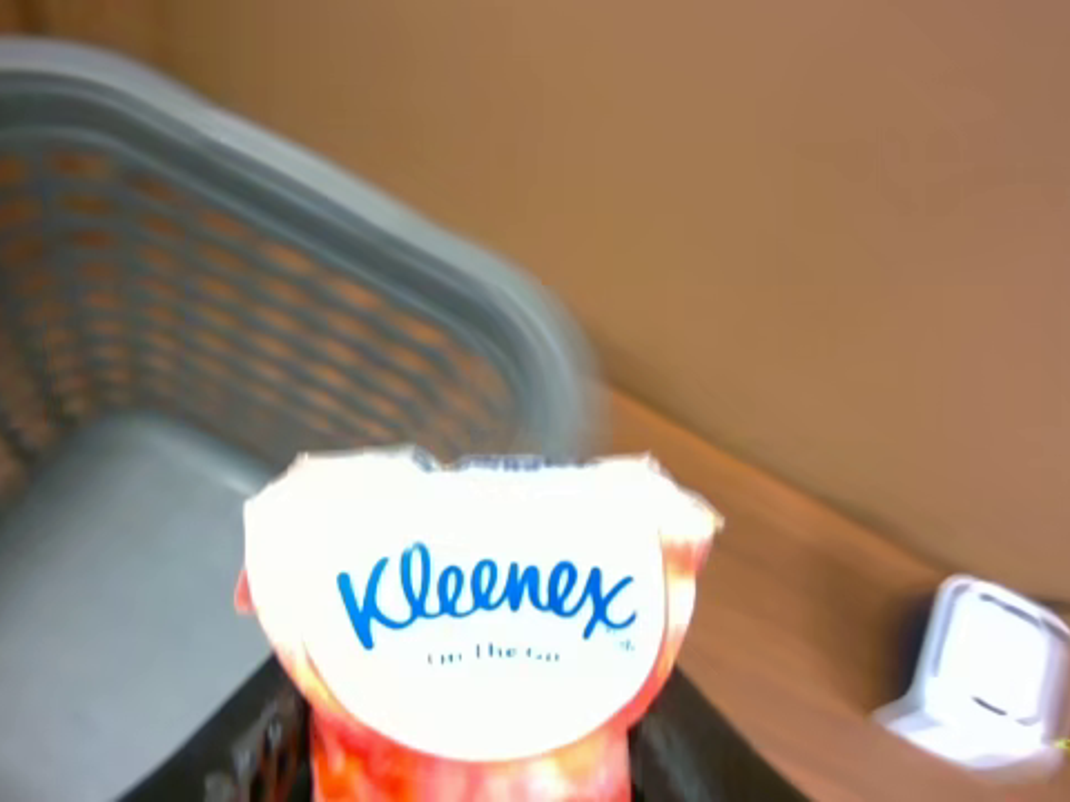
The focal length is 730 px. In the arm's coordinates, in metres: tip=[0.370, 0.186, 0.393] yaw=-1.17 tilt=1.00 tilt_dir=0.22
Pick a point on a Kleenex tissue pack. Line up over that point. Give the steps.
Kleenex tissue pack: at (482, 600)
Where the gripper would land: (465, 658)
Gap right in the picture ≈ -0.008 m (as if seen from straight overhead; perspective puts the point's pixel right of the landing spot)
Gap up in the picture ≈ -0.001 m
Picture right, in the arm's axes = (cos(yaw), sin(yaw)) = (cos(-1.17), sin(-1.17)) = (0.390, -0.921)
Picture up, in the arm's axes = (-sin(yaw), cos(yaw)) = (0.921, 0.390)
Move = gap right × picture right + gap up × picture up = -0.008 × (0.390, -0.921) + (-0.001) × (0.921, 0.390) = (-0.004, 0.007) m
Target = tip + move = (0.370, 0.186) + (-0.004, 0.007) = (0.366, 0.193) m
Distance to move = √((-0.004)² + 0.007²) = 0.008 m
Lined up to begin with (within 0.02 m)? 0.008 < 0.02, so yes
